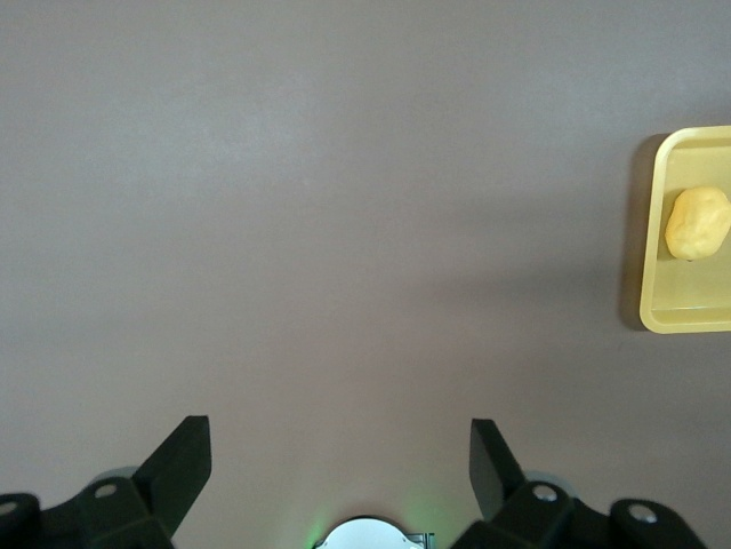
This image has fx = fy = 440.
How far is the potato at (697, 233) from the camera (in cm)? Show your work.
Real span ~ 8.9 cm
Edge pixels: (697, 187), (697, 259)
Apparent span = 259 - 187 = 72 px
Depth = focal length * real span / apparent span = 440 * 8.9 / 72 = 54.4 cm
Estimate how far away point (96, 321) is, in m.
0.628
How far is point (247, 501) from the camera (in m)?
0.684
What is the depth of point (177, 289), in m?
0.613
